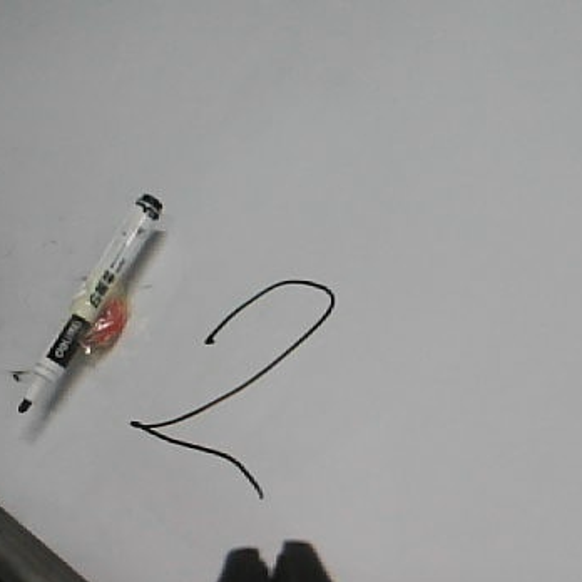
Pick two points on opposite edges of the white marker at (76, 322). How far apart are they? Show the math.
Actual size ≈ 13.9 cm
Opposite edges: (21, 412), (154, 197)
Apparent size = √((154 − 21)² + (412 − 197)²) = 253 px
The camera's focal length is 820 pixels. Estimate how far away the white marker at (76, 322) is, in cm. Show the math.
Distance = focal length × actual size / apparent size = 820 × 13.9 / 253 = 45.1 cm
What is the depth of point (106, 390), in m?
0.45
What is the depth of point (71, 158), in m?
0.56
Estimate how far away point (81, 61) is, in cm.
61.0
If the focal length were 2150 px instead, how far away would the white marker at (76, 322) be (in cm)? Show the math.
Distance = focal length × actual size / apparent size = 2150 × 13.9 / 253 = 118.1 cm
